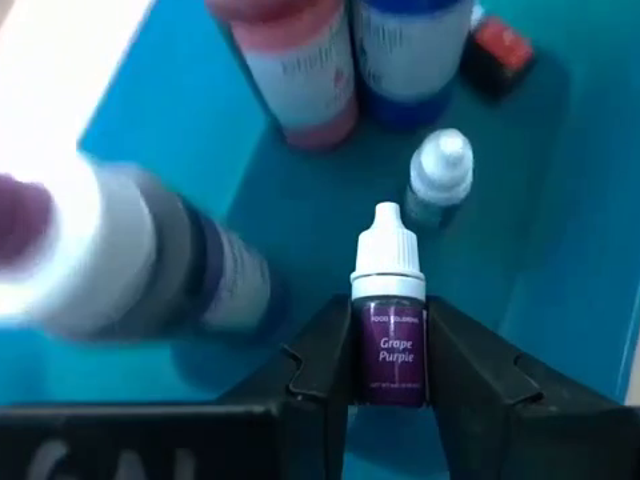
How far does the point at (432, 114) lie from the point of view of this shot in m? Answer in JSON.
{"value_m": 0.150}

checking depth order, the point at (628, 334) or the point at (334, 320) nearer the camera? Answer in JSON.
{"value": "point at (334, 320)"}

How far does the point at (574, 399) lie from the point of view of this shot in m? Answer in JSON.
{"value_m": 0.057}

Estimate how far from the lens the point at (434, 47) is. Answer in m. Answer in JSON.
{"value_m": 0.115}

